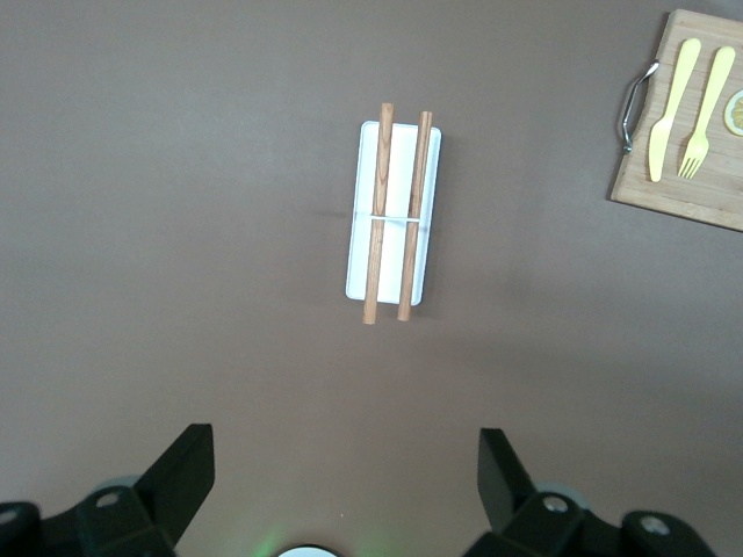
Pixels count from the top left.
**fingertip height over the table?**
18.7 inches

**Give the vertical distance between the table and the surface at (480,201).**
0.0 inches

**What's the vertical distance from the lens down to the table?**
24.7 inches

